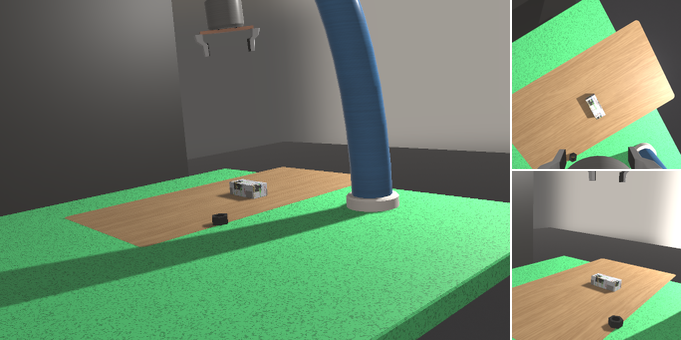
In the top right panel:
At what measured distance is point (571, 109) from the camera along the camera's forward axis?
0.44 m

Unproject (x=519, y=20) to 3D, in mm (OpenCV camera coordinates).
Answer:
(-388, -322, 661)

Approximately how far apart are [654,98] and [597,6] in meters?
0.36

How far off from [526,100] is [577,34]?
10.97 inches

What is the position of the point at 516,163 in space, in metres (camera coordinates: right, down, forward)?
(-0.290, 0.283, 0.442)

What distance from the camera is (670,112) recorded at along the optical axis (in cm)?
117.3

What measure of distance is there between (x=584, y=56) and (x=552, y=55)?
103mm

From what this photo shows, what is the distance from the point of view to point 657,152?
47.7 cm

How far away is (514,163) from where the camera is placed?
0.44 meters

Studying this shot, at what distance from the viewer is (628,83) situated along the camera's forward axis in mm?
444

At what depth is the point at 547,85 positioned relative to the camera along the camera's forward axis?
1.399 feet

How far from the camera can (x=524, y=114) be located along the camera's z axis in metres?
0.43

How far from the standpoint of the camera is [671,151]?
1.578ft

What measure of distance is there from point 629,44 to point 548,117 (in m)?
0.37

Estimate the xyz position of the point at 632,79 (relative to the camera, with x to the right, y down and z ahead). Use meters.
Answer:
(0.127, -0.018, 0.444)

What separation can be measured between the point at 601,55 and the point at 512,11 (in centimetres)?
47.5

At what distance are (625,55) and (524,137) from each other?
45.3 centimetres

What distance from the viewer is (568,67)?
1.397 ft
